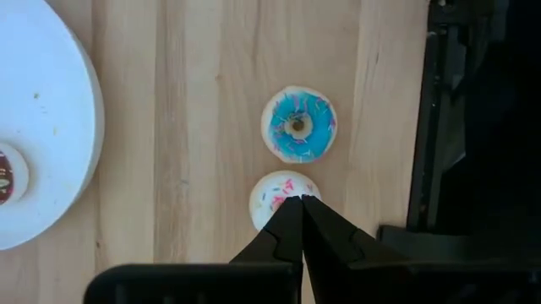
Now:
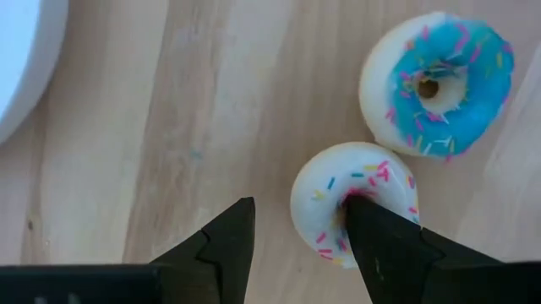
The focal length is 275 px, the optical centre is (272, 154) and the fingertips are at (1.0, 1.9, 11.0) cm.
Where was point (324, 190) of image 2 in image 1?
[261, 201]
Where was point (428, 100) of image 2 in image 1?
[298, 133]
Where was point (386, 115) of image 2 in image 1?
[274, 147]
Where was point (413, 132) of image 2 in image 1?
[290, 152]
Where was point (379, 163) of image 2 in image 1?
[286, 180]
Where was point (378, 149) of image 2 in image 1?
[286, 172]
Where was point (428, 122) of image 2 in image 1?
[296, 145]
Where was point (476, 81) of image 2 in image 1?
[314, 118]
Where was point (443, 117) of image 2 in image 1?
[304, 140]
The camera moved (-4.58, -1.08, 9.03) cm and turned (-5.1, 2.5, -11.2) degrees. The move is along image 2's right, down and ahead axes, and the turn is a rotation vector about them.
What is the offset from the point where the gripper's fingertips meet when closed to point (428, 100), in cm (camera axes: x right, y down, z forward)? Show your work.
Match in image 1: (298, 133)
Lens distortion: small
Without the rotation = (298, 133) rotated by (5.1, -2.5, 11.2) degrees = (292, 113)
Parallax in x = 292 - 428 = -136 px
Pixels from centre = 292 - 272 = 20 px
Depth = (focal length · move right - pixels from centre · move ahead) / parallax = (275 · (-4.58) - 20 · 9.03) / (-136) = (-1259.5 - 180.6) / (-136) = -1440.1 / (-136) = 10.6 cm
Right of the camera = (x - centre x) · depth / focal length = (428 - 272) · 10.6 / 275 = 6.0 cm
Down from the camera = (y - centre y) · depth / focal length = (100 - 154) · 10.6 / 275 = -2.1 cm
From the fingertips = (right, down, depth) - fingertips = (6.0, -2.1, 10.6) - (1.0, 1.9, 11.0) = (5.0, -4.0, -0.4) cm
Between the fingers? no
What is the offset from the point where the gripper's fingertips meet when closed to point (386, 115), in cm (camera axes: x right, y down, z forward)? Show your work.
Match in image 1: (274, 147)
Lens distortion: small
Without the rotation = (274, 147) rotated by (5.1, -2.5, 11.2) degrees = (266, 122)
Parallax in x = 266 - 386 = -120 px
Pixels from centre = 266 - 272 = -6 px
Depth = (focal length · move right - pixels from centre · move ahead) / parallax = (275 · (-4.58) - (-6) · 9.03) / (-120) = (-1259.5 - (-54.18)) / (-120) = -1205.32 / (-120) = 10.0 cm
Right of the camera = (x - centre x) · depth / focal length = (386 - 272) · 10.0 / 275 = 4.1 cm
Down from the camera = (y - centre y) · depth / focal length = (115 - 154) · 10.0 / 275 = -1.4 cm
From the fingertips = (right, down, depth) - fingertips = (4.1, -1.4, 10.0) - (1.0, 1.9, 11.0) = (3.1, -3.3, -1.0) cm
Between the fingers? no
